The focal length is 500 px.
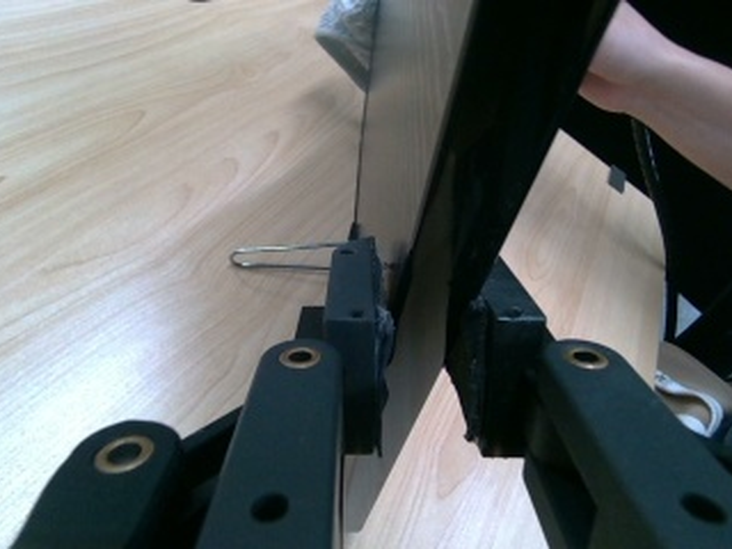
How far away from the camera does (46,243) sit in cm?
24.5

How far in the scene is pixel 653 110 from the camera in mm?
383

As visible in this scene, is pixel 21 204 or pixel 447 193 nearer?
pixel 447 193

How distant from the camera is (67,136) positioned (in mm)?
286

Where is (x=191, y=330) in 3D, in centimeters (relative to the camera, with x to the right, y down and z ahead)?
(-9.0, 2.9, 25.3)

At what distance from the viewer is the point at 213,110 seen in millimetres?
351

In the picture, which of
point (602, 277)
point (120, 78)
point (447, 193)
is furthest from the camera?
point (602, 277)

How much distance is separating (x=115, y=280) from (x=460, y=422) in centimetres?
20.6

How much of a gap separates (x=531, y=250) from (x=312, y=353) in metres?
0.377

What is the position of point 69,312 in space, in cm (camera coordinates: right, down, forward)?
(-14.0, 1.8, 23.2)

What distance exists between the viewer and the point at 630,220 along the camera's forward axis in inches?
20.97

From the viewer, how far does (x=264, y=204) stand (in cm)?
32.2

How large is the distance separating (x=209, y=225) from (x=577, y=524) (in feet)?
0.876

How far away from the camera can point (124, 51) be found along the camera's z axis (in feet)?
1.137

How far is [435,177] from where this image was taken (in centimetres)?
7.0

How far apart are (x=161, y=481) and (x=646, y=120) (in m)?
0.444

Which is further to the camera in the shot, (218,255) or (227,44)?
(227,44)

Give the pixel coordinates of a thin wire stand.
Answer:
[282, 255]
